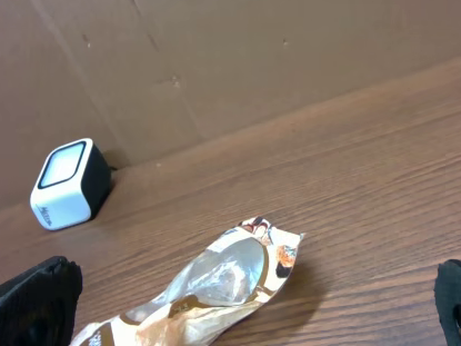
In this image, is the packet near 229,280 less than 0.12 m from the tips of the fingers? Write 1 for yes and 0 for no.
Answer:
0
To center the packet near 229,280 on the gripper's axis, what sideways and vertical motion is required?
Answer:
left by 0.027 m and down by 0.134 m
